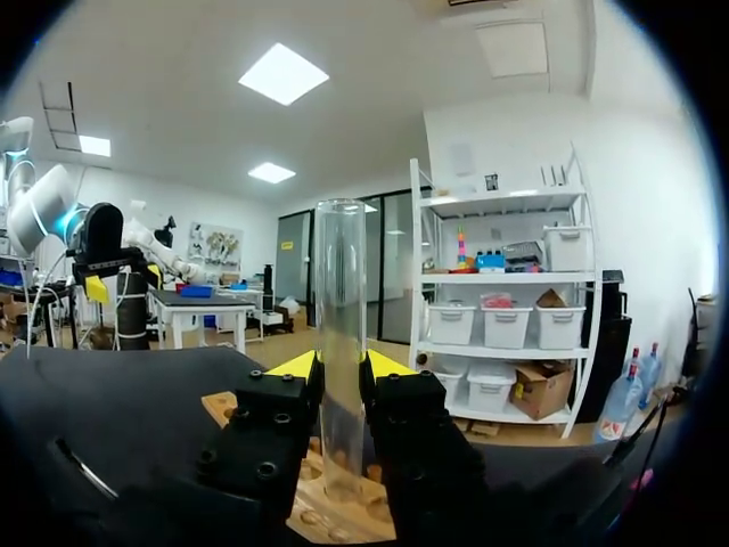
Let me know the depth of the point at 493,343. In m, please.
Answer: 1.11 metres
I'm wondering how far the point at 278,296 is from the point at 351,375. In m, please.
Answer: 5.34 metres
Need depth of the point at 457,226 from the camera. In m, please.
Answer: 1.76 metres
